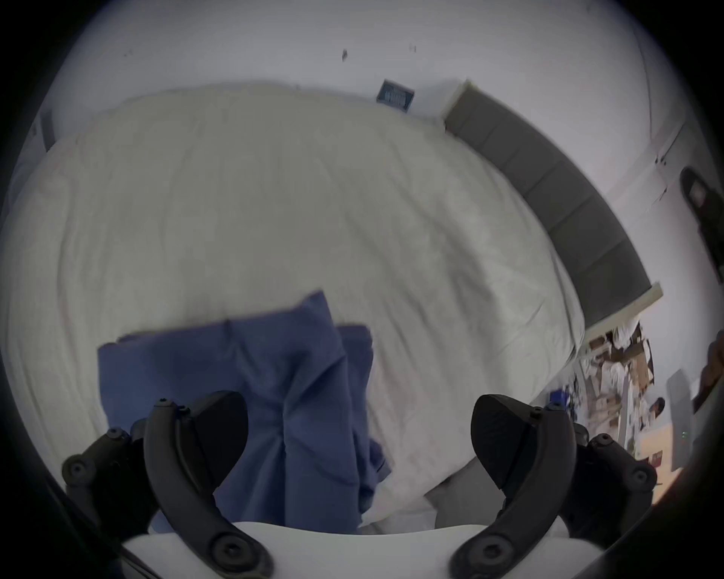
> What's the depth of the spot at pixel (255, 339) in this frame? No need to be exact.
16 centimeters.
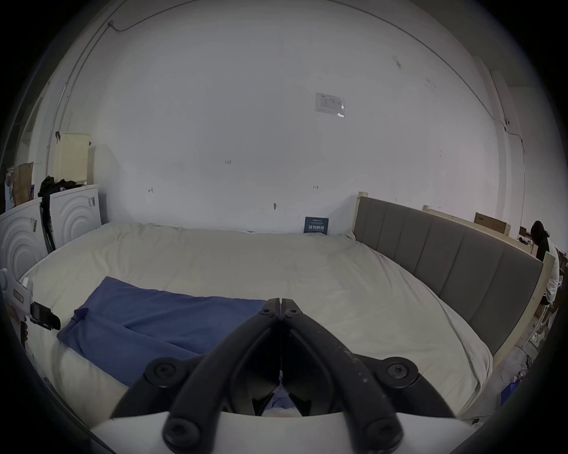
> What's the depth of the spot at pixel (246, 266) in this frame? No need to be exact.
65 centimeters.
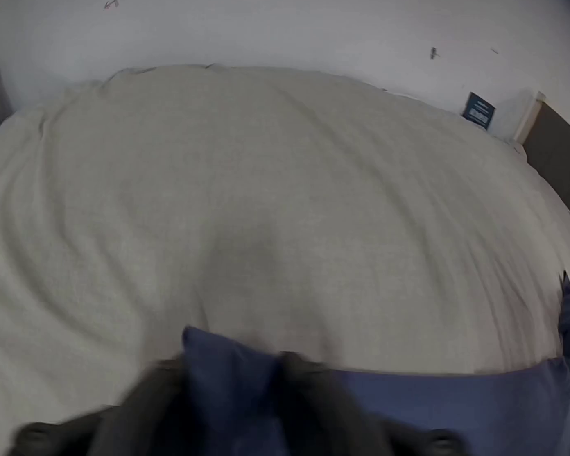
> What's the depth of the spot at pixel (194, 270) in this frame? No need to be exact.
13 centimeters.
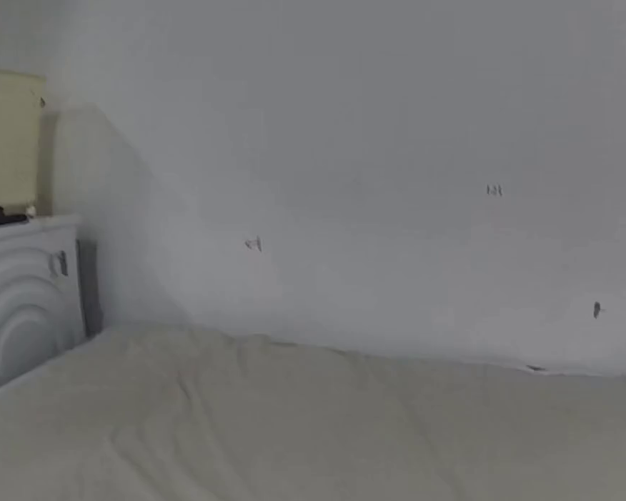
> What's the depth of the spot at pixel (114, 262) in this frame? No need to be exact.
133 centimeters.
